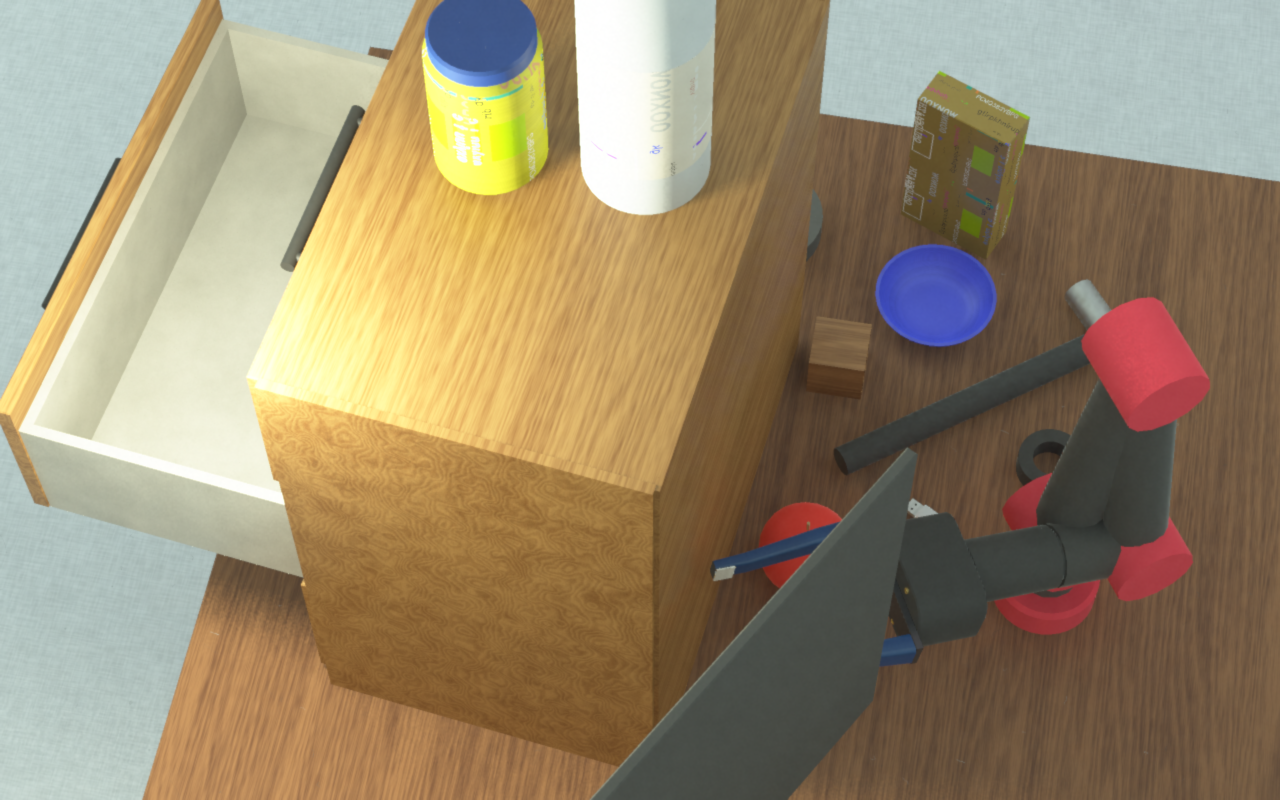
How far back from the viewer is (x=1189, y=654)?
6.863ft

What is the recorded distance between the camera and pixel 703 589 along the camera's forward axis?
2.02 meters

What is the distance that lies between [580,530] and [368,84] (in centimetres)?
52.7

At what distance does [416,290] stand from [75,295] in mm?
339

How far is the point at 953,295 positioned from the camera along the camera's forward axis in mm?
2262

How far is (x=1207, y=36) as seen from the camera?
10.670 feet

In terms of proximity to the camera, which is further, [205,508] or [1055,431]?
[1055,431]

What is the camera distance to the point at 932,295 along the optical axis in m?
2.26

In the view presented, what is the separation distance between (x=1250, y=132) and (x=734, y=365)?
1.52 m

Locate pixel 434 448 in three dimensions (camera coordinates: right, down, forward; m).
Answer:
(-0.133, 0.031, 1.675)

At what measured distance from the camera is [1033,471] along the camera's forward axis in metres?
2.16

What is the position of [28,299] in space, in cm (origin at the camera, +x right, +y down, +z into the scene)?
(-72.1, -11.9, 306.0)

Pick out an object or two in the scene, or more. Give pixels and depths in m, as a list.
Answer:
- bowl (935, 295): 2.262 m
- block (838, 357): 2.180 m

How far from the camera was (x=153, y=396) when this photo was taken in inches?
79.84

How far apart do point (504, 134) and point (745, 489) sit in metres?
0.53

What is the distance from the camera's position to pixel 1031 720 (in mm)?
2063

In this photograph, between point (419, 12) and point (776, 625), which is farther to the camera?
point (419, 12)

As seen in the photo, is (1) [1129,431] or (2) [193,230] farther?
(2) [193,230]
